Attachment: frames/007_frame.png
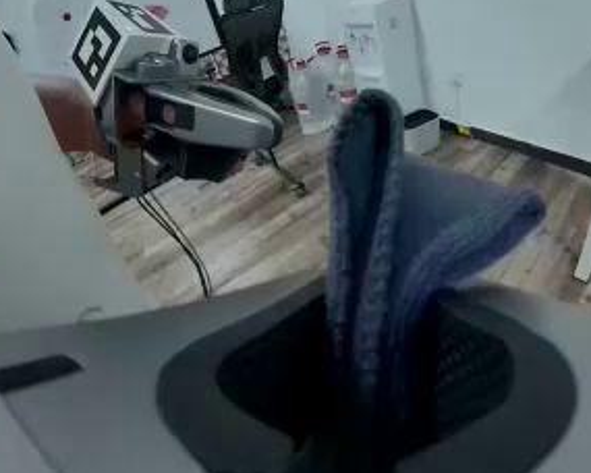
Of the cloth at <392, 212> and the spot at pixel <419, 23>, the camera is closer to the cloth at <392, 212>.
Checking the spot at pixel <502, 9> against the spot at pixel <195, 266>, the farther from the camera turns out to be the spot at pixel <195, 266>.
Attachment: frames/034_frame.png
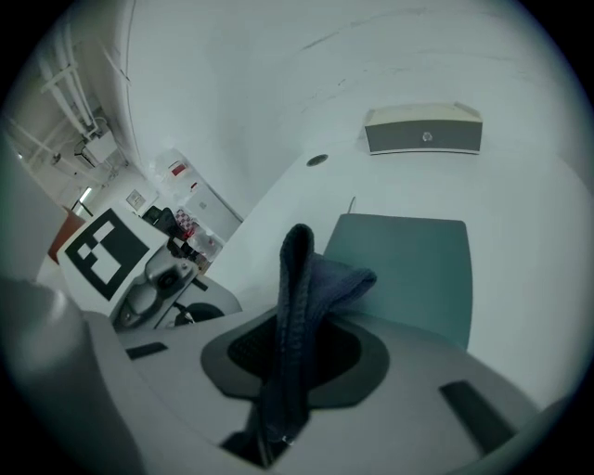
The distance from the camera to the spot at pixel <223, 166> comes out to 28.5 inches.
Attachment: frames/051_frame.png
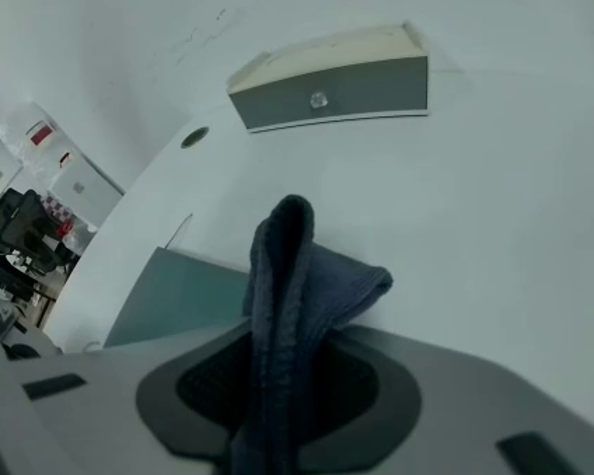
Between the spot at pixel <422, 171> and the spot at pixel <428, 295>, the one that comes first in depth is the spot at pixel <428, 295>.
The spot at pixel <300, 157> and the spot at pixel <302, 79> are 3.3 inches apart.
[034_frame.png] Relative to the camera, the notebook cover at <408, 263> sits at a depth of 4.0 inches.
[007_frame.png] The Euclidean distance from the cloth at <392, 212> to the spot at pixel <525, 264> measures 45.6 inches.
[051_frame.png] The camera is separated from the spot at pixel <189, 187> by 10.0 inches.
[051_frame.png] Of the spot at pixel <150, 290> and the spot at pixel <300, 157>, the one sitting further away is the spot at pixel <300, 157>.
